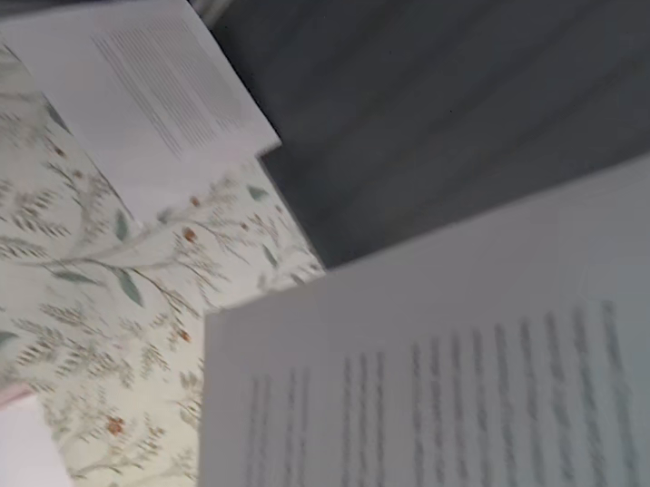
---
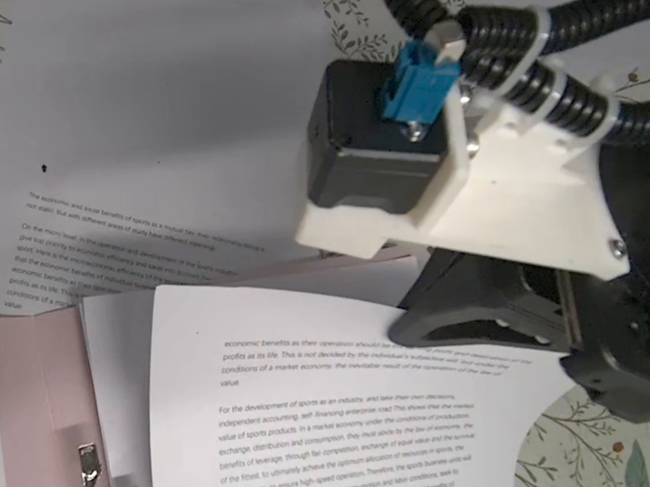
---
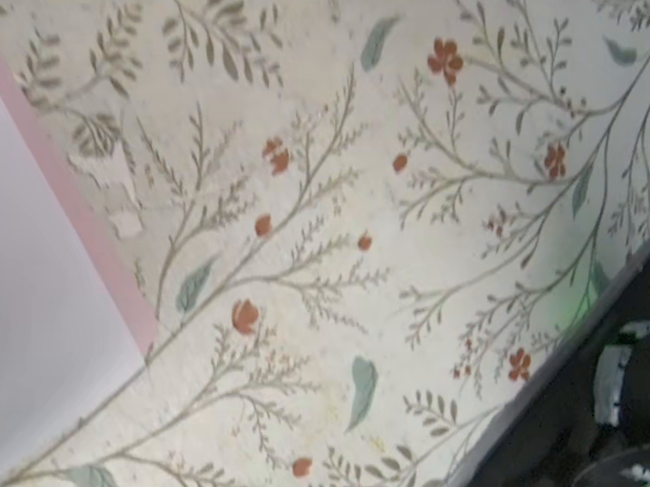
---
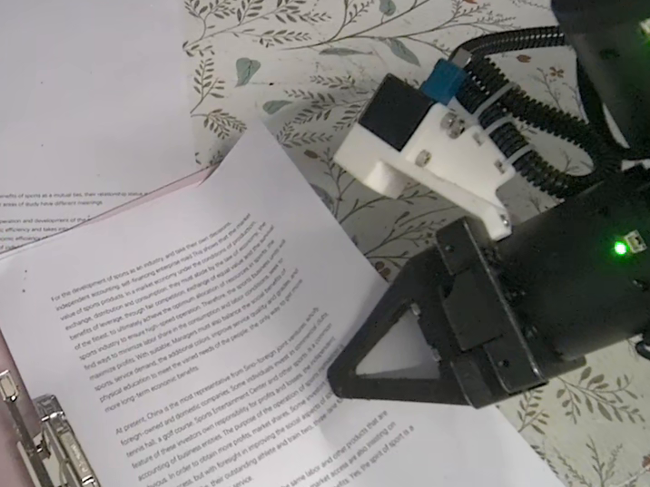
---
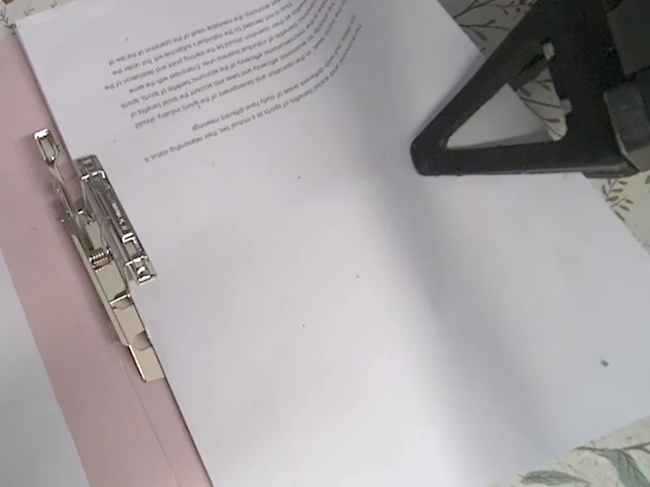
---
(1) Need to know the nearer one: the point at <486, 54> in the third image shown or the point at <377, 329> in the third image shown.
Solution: The point at <377, 329> in the third image shown.
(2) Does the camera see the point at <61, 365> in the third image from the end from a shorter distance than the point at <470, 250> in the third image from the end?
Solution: Yes.
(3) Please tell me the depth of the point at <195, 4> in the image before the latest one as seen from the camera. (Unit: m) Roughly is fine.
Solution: About 0.51 m.
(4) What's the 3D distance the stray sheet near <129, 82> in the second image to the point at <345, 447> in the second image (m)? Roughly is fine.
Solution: About 0.24 m.
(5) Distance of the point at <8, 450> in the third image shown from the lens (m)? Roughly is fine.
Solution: About 0.16 m.
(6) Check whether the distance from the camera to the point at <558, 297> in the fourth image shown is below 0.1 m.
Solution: No.
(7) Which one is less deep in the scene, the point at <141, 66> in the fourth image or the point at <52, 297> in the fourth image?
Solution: The point at <52, 297> in the fourth image.
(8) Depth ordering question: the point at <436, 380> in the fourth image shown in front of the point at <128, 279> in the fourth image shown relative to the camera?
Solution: Yes.
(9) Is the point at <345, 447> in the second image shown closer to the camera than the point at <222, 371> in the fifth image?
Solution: No.
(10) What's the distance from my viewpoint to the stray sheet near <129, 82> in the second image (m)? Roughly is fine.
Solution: About 0.38 m.
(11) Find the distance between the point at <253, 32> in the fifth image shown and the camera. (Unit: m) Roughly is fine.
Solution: About 0.36 m.
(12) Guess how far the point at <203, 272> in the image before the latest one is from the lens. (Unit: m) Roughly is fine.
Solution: About 0.37 m.
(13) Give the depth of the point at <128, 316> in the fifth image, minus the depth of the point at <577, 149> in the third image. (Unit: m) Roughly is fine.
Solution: -0.07 m.
